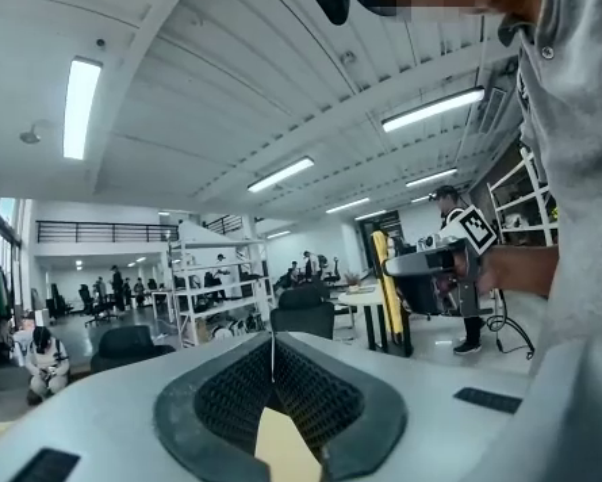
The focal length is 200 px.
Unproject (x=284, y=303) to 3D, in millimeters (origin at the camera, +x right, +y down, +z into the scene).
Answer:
(-129, 531, 1675)

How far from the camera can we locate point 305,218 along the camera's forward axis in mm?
5056

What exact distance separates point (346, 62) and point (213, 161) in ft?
7.072

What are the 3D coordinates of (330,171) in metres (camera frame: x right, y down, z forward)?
(0.612, -1.382, 3.951)

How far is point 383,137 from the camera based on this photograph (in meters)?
2.989

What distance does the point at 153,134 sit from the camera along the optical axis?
176.0 cm

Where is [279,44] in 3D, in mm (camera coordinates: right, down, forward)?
(-117, -1549, 1209)

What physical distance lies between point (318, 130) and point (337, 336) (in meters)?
2.934

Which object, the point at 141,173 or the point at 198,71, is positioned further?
the point at 141,173

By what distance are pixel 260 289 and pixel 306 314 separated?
10.045ft

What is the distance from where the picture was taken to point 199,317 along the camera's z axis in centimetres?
294.8

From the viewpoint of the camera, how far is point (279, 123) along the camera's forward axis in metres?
2.245

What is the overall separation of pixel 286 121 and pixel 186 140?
4.070ft

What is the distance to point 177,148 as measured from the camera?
7.034 ft

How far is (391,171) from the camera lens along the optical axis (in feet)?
14.778

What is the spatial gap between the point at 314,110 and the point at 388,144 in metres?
1.757

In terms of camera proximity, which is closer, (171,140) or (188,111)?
(188,111)

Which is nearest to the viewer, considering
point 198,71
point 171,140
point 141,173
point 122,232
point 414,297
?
point 414,297

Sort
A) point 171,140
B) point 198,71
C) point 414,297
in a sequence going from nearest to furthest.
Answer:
point 414,297
point 198,71
point 171,140

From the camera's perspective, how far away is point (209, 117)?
71.52 inches

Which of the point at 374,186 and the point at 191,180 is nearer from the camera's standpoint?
the point at 191,180

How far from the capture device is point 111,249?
15.086 ft

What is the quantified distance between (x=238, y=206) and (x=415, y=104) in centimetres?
382.4
